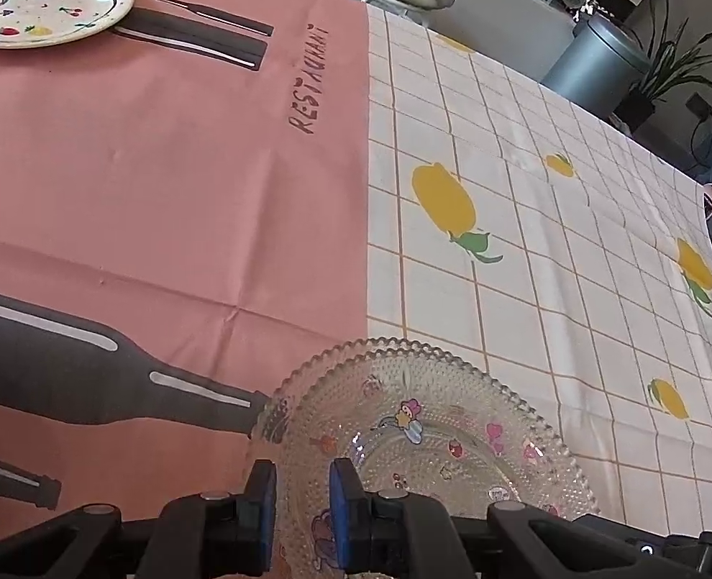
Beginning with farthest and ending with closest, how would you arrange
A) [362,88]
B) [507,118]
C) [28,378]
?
[507,118] → [362,88] → [28,378]

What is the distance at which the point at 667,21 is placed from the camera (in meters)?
1.648

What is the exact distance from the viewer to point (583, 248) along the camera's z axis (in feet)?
1.298

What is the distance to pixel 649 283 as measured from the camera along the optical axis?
426 millimetres

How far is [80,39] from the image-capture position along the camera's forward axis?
0.292 meters

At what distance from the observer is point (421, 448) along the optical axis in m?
0.192

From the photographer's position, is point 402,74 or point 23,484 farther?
point 402,74

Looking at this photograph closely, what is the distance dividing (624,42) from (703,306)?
129.4 centimetres

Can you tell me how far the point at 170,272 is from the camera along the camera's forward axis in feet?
0.729

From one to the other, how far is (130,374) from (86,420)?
1.00 inches

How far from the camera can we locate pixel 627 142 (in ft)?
2.015

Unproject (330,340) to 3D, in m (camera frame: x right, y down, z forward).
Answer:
(-0.011, 0.023, 0.239)

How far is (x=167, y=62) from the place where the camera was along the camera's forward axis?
0.310 meters

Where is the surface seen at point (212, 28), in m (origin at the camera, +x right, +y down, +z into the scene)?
(-0.100, -0.195, 0.352)

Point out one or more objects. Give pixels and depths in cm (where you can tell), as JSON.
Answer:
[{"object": "grey bin", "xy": [595, 59], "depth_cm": 143.3}, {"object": "white fruit-patterned plate", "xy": [34, 5], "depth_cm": 28.8}, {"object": "clear beaded glass plate", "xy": [437, 433]}, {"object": "pink placemat", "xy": [164, 152], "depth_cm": 26.2}]

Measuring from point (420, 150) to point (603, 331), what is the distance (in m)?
0.179

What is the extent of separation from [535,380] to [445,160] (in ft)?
0.562

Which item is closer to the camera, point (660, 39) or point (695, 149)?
point (660, 39)
